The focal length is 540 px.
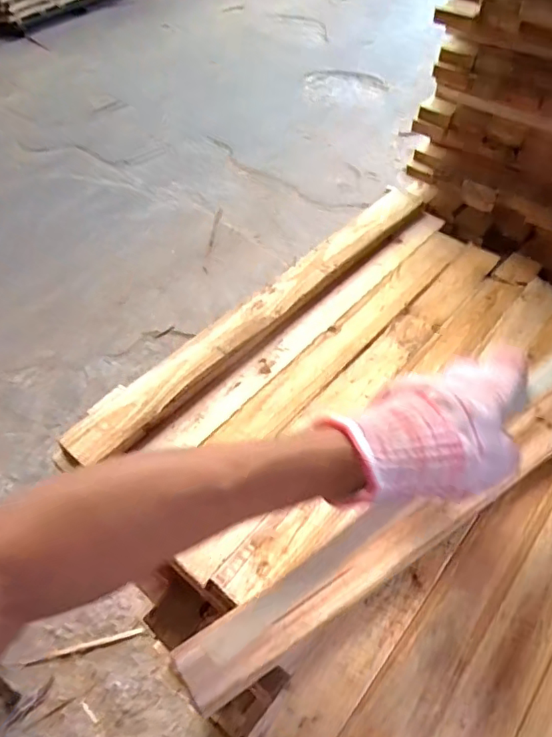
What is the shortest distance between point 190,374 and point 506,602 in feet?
1.010

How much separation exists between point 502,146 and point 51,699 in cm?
140.6

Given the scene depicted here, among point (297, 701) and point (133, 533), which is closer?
point (133, 533)

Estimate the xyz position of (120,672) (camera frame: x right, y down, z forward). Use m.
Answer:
(-0.365, 0.713, 1.262)

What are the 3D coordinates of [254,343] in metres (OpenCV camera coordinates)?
(-0.020, -0.024, 0.520)

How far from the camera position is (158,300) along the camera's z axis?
2.110 meters

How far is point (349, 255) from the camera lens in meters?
0.598

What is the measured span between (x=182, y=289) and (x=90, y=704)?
1.404 m

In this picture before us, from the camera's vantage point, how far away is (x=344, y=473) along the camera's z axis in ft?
0.917

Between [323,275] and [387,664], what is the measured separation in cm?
36.5

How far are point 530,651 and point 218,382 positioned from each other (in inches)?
12.39

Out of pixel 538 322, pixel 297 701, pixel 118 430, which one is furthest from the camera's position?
pixel 538 322

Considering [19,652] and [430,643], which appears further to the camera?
[19,652]

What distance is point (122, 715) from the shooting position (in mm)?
1204

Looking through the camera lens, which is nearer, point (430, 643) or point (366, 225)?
point (430, 643)

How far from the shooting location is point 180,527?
302mm

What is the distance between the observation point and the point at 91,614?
4.392ft

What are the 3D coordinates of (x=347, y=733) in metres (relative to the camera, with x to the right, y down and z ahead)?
(0.044, 0.225, 0.331)

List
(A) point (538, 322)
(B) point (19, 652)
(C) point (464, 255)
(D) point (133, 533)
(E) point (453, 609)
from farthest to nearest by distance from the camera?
(B) point (19, 652) → (C) point (464, 255) → (A) point (538, 322) → (E) point (453, 609) → (D) point (133, 533)

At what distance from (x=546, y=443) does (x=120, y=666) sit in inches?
47.30

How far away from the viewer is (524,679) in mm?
351

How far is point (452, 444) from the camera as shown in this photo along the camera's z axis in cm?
27.8

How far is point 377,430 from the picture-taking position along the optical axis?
10.93 inches
